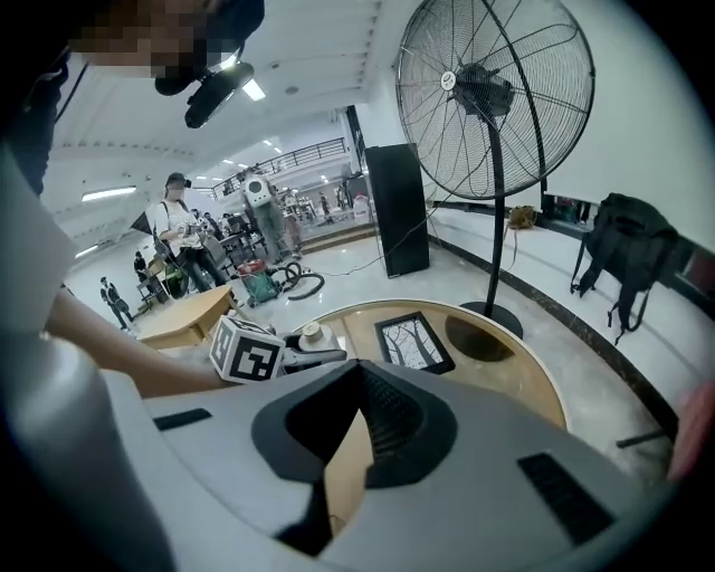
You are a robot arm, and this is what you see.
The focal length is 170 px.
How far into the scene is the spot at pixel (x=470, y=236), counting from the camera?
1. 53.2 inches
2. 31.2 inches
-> 1
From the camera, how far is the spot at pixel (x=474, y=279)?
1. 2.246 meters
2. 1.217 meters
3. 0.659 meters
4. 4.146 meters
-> 2
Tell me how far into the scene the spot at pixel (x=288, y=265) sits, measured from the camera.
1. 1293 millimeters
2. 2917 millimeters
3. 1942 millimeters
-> 3
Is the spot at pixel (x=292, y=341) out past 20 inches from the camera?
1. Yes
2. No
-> 2
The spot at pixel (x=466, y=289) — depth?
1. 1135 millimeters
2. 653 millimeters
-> 1
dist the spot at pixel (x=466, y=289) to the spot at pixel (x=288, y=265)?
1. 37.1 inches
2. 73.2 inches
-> 2
